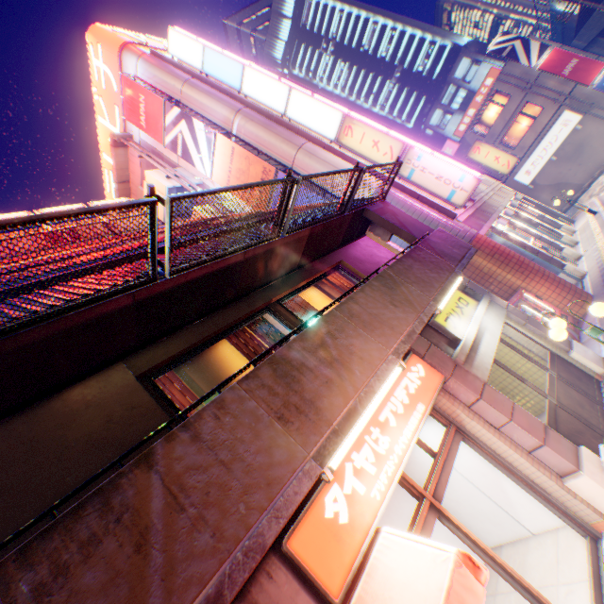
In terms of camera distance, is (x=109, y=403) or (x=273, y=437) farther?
(x=109, y=403)

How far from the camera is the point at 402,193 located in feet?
43.9

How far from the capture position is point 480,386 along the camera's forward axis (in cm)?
577

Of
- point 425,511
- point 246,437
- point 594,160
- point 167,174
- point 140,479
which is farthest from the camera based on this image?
point 594,160

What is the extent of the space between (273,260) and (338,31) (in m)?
74.7

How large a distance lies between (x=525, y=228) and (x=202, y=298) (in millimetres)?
17595

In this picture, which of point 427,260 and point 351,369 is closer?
point 351,369

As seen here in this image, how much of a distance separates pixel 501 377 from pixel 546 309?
12.8ft

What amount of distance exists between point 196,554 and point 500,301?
934cm

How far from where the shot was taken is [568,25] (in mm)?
29828

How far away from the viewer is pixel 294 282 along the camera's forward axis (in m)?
7.09

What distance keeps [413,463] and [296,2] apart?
84908 millimetres

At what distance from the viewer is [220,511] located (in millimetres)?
2379

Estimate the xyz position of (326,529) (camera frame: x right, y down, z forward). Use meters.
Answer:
(0.27, 2.55, 3.38)

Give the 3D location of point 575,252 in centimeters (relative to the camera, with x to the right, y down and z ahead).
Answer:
(1363, -247, 1507)

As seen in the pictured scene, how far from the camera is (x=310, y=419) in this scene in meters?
3.19

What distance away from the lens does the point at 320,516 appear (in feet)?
11.4

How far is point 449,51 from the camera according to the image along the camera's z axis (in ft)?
166

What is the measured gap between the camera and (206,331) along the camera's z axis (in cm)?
529

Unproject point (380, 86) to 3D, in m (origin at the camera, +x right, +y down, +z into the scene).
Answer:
(15.26, -41.77, 58.50)

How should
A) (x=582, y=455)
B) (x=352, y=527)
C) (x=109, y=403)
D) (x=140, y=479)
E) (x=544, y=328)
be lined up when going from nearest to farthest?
(x=140, y=479)
(x=352, y=527)
(x=109, y=403)
(x=582, y=455)
(x=544, y=328)

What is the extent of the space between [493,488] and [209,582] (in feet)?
21.5

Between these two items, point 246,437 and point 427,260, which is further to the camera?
point 427,260
